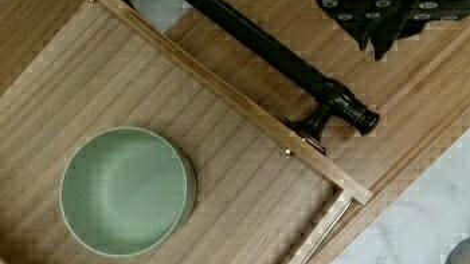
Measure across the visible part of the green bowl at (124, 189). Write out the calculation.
Actual span ≈ 11.3 cm
Opposite edges: (81, 148), (168, 234)
Span in the image = √((168 - 81)² + (234 - 148)²) = 122 px
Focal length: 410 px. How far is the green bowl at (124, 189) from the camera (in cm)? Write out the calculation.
Distance from the camera = focal length · actual span / span in the image = 410 · 11.3 / 122 = 38.0 cm
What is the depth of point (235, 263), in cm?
40.1
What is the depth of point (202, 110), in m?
0.424
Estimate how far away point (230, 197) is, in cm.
40.8
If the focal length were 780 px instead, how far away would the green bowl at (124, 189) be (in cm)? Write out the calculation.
Distance from the camera = focal length · actual span / span in the image = 780 · 11.3 / 122 = 72.2 cm
